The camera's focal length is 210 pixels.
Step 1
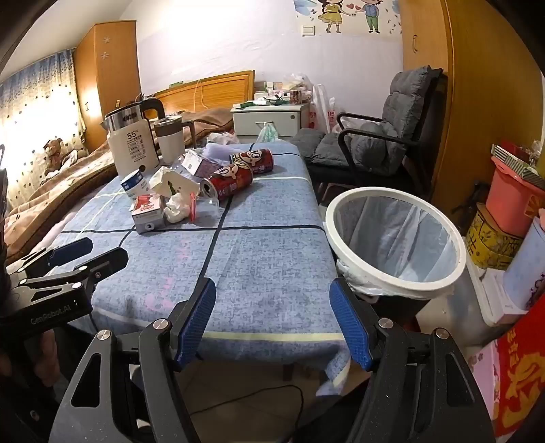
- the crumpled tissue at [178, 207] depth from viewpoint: 0.297 metres
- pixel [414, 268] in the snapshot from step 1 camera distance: 0.360 metres
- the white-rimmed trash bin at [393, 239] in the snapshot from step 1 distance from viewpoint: 0.381 metres
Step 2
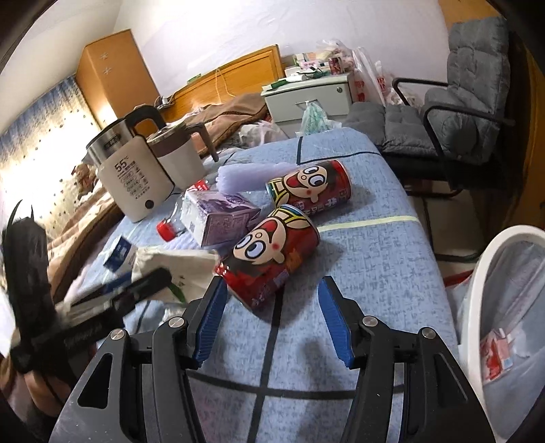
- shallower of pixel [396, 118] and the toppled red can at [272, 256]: The toppled red can at [272, 256]
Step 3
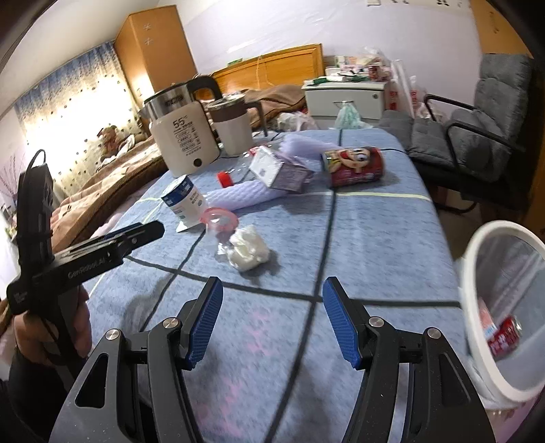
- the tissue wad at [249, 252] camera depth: 0.200 metres
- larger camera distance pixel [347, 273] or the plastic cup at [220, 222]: The plastic cup at [220, 222]
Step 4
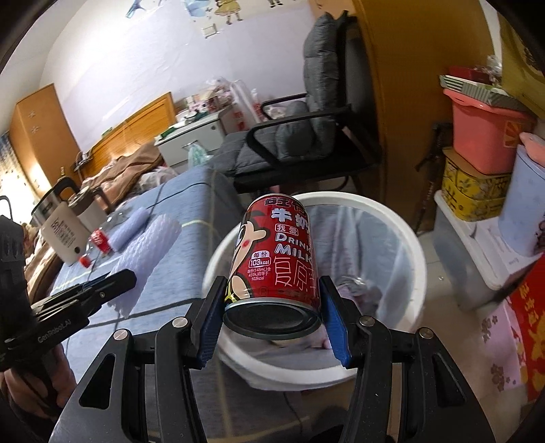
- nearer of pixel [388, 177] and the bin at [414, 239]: The bin at [414, 239]
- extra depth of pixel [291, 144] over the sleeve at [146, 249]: 0.396 metres
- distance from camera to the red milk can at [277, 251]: 0.103 metres
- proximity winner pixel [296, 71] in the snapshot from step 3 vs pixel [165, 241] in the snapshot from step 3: Pixel [165, 241] in the snapshot from step 3
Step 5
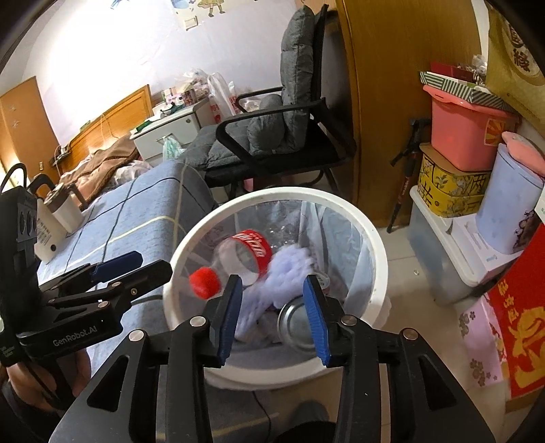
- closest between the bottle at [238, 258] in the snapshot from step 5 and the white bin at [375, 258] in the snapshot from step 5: The white bin
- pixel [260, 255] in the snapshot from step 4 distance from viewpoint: 0.102 metres
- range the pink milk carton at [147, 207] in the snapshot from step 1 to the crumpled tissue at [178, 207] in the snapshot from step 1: 0.055 metres
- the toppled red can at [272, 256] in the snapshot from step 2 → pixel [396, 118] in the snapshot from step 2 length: 0.630 metres
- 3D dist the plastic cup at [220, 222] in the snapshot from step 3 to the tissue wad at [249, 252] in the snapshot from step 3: 0.066 metres
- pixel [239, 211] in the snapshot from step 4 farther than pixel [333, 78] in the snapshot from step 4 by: 0.168 metres
